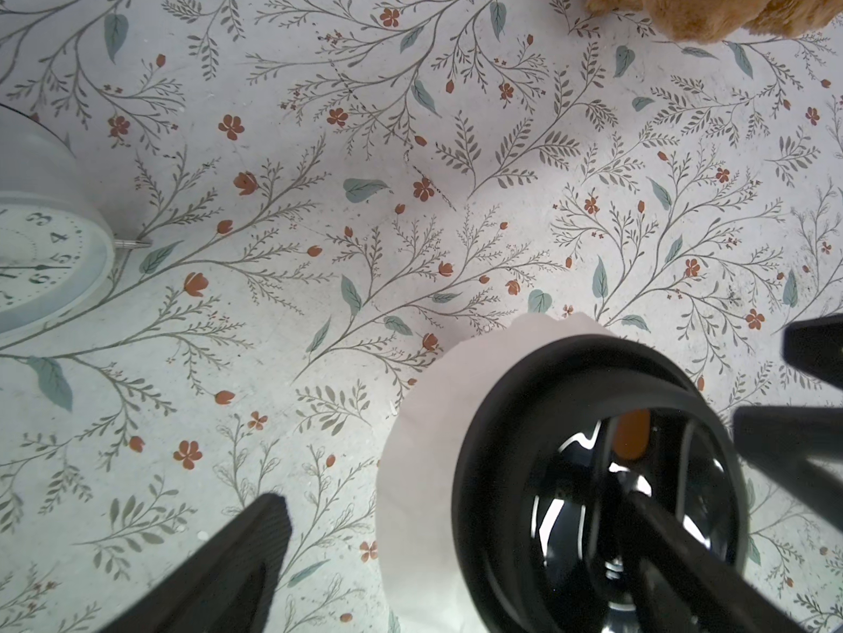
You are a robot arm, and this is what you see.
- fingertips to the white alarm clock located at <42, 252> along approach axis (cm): 12.1
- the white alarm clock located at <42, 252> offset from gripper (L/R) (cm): left: 22.2
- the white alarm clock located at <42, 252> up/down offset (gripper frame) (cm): up: 2.6
